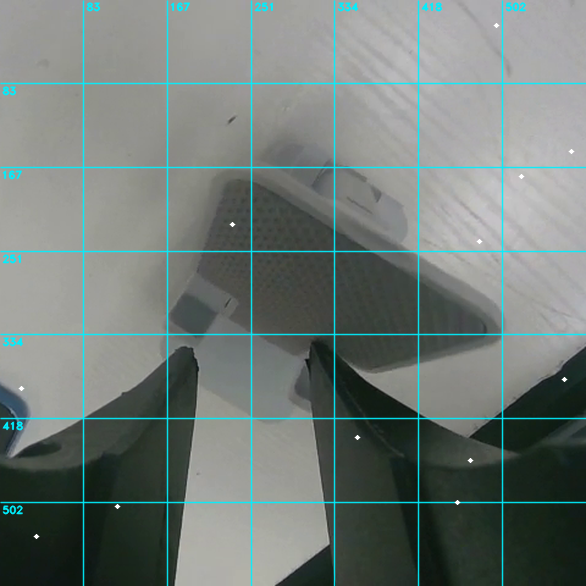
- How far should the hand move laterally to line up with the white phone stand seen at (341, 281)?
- 20 millimetres right
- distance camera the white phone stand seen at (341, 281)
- about 107 millimetres
